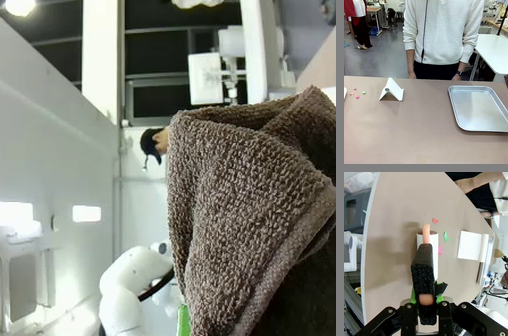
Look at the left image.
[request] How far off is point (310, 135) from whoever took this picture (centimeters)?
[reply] 13.9 centimeters
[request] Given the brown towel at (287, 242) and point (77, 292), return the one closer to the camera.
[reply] the brown towel at (287, 242)
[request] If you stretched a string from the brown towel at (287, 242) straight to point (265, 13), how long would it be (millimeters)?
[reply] 2011 millimeters
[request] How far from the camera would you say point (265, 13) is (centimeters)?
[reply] 190.9 centimeters
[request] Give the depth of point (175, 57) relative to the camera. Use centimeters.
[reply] 667.8 centimeters
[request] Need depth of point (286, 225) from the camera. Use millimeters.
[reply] 110 millimeters
